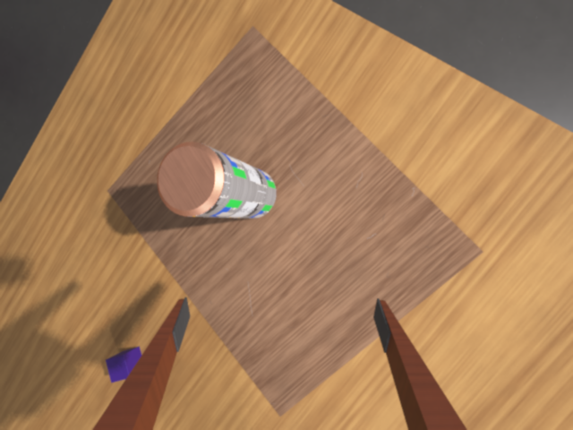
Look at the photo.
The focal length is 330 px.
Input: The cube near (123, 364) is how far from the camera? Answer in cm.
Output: Close to 36.8 cm.
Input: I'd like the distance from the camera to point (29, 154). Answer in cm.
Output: 44.5 cm from the camera.
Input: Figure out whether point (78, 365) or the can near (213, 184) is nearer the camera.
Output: Pretty sure it's the can near (213, 184).
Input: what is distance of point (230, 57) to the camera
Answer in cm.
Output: Somewhere near 36.9 cm.
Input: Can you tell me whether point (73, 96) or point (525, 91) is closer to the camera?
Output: Point (73, 96) is nearer the lens.
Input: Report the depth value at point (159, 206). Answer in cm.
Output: About 38.9 cm.
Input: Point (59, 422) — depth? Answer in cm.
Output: The camera is 42.2 cm from point (59, 422).
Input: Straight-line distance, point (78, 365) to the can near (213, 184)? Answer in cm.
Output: 35.7 cm
